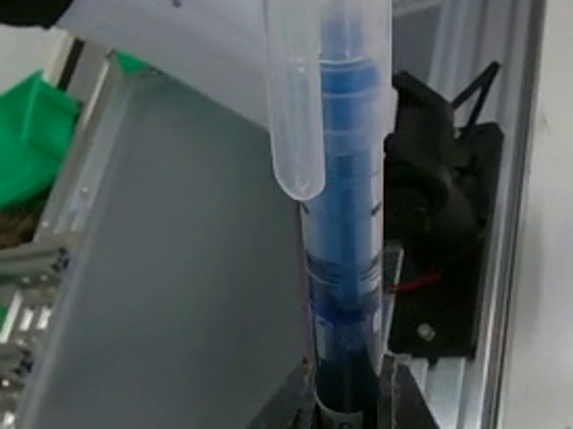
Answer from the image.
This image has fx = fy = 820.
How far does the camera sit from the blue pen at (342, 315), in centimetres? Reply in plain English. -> In this image, the depth of the blue pen at (342, 315) is roughly 10.7cm.
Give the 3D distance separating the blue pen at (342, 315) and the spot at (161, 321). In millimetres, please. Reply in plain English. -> The distance separating the blue pen at (342, 315) and the spot at (161, 321) is roughly 696mm.
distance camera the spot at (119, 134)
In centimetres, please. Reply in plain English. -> The spot at (119, 134) sits 99.5cm from the camera.
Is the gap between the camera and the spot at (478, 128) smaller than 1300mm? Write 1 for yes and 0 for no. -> 1
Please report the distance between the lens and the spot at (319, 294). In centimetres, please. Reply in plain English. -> In camera coordinates, the spot at (319, 294) has a depth of 10.7cm.
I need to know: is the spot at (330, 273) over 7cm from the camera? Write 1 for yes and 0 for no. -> 1
